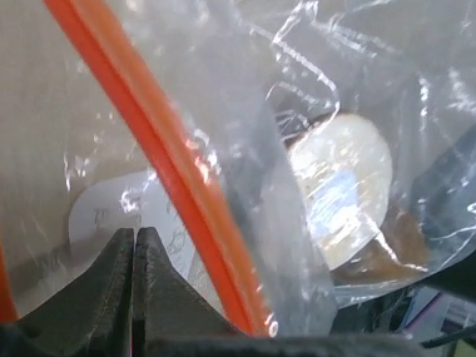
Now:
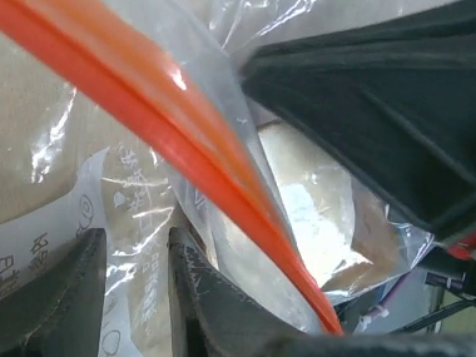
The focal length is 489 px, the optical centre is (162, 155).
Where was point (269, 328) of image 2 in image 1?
on the gripper
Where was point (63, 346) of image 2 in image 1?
on the gripper
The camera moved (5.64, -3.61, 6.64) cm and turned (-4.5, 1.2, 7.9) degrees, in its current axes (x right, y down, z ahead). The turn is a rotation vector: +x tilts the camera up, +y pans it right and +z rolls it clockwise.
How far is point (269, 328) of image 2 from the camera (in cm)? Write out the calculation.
In image 1: it moves with the camera, so can't triangulate
Depth by eye ~ 7.5 cm
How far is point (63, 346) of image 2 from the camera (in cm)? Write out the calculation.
In image 1: it moves with the camera, so can't triangulate
Depth by eye ~ 8.2 cm
